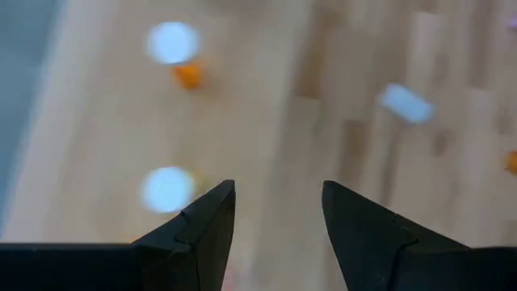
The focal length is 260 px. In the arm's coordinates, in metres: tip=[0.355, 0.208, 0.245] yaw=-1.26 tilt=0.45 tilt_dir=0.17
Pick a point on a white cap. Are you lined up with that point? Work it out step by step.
White cap: pixel (173, 40)
Spot straight below the gripper: (264, 183)
Offset right in the picture ~ -0.059 m
Offset up in the picture ~ 0.089 m
Picture right, in the arm's axes = (cos(yaw), sin(yaw)) = (cos(-1.26), sin(-1.26)) = (0.306, -0.952)
Picture up, in the arm's axes = (-sin(yaw), cos(yaw)) = (0.952, 0.306)
Move = offset right * picture right + offset up * picture up = -0.059 * (0.306, -0.952) + 0.089 * (0.952, 0.306) = (0.067, 0.083) m
Target = tip + move = (0.355, 0.208) + (0.067, 0.083) = (0.422, 0.291) m
Distance to move = sqrt(0.067**2 + 0.083**2) = 0.107 m
Lined up (within 0.02 m)? 0.107 >= 0.02, so no
